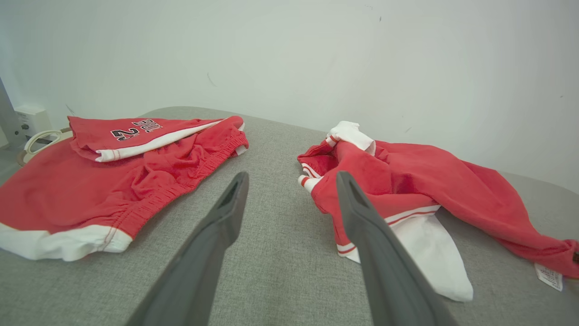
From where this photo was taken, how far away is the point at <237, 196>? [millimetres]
90
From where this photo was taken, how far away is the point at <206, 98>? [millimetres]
599
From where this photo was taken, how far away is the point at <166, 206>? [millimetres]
207
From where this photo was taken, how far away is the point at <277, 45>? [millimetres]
529
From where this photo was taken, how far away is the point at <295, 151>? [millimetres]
333
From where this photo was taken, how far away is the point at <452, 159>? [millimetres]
313
